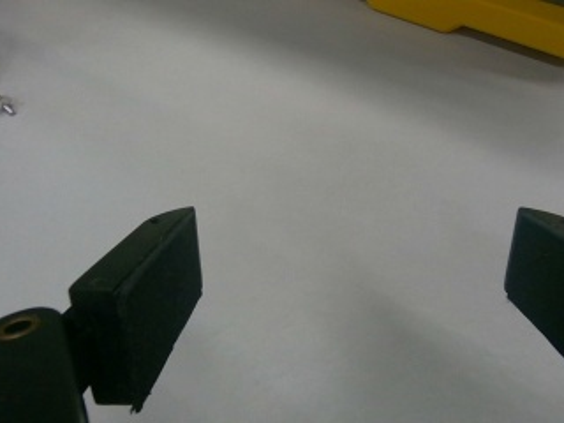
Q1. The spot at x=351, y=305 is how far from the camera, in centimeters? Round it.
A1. Roughly 14 centimetres

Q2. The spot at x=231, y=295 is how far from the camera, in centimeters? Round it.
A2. Roughly 15 centimetres

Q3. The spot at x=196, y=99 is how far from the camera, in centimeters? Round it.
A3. Roughly 21 centimetres

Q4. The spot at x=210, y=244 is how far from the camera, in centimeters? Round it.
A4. Roughly 16 centimetres

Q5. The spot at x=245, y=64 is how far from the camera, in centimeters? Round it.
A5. Roughly 22 centimetres

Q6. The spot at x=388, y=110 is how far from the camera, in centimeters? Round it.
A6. Roughly 19 centimetres

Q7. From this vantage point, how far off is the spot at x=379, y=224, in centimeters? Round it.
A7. Roughly 16 centimetres

